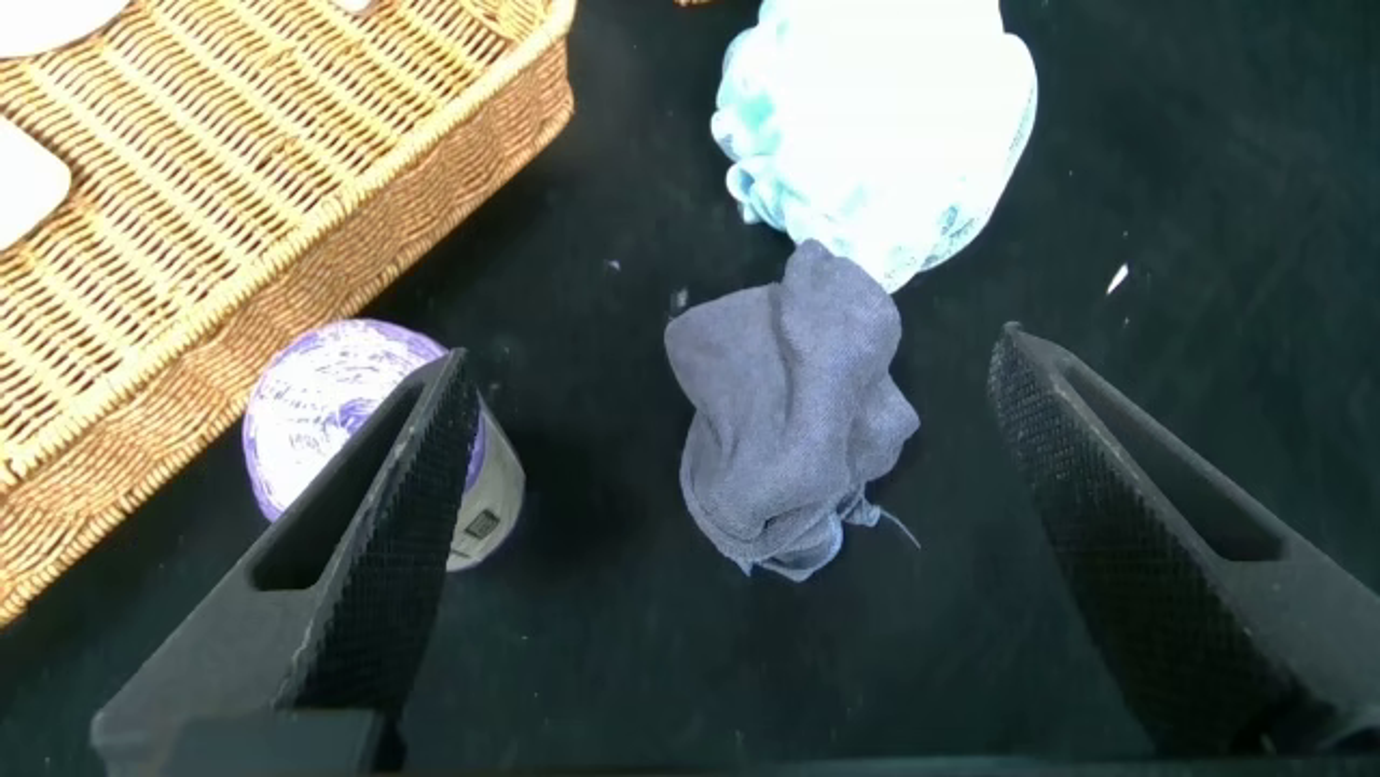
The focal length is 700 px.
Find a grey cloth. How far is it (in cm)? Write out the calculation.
Position in the image: (783, 348)
Edges: (768, 287), (821, 567)
Size in pixels = sqrt((821 - 768)^2 + (567 - 287)^2) = 285 px
True size ≈ 11.6 cm
Distance from the camera = focal length * true size / size in pixels = 700 * 11.6 / 285 = 28.5 cm
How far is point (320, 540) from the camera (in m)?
0.08
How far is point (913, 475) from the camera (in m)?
0.31
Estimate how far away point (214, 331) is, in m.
0.24
